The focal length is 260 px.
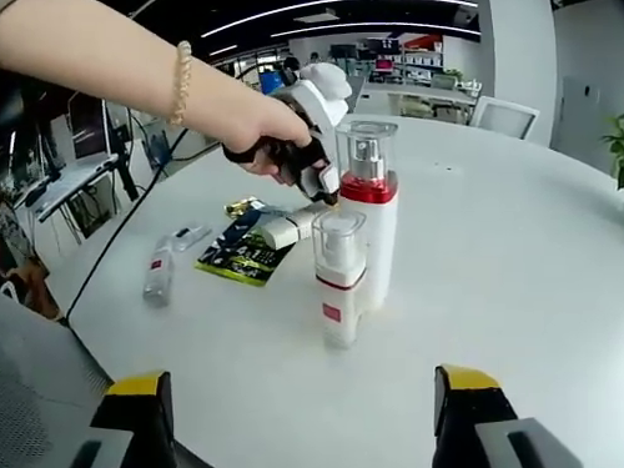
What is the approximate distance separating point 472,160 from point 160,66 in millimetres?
649

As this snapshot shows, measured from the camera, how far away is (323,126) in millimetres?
264

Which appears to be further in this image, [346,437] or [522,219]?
[522,219]

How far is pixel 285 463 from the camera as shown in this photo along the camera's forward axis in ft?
0.427

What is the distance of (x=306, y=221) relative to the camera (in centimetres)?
32.8

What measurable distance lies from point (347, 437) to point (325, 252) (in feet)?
0.440

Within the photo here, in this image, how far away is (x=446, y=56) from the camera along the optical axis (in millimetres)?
3876

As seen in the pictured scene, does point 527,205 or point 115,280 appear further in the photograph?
point 527,205

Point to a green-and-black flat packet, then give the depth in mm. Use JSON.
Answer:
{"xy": [237, 256], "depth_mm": 327}

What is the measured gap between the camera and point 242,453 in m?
0.137

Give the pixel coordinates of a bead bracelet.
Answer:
(180, 82)

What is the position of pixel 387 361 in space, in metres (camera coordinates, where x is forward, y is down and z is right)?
(0.193, 0.104, 0.063)

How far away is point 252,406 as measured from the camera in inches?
6.71

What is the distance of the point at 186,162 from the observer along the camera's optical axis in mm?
3302

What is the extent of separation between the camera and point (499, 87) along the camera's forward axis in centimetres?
166.4

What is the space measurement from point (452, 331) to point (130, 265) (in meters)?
0.443

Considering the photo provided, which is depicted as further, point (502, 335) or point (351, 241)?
point (502, 335)

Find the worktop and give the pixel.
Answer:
(555,296)

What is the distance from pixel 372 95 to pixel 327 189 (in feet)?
6.970

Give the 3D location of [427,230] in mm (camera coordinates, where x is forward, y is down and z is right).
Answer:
(332, -7, 156)
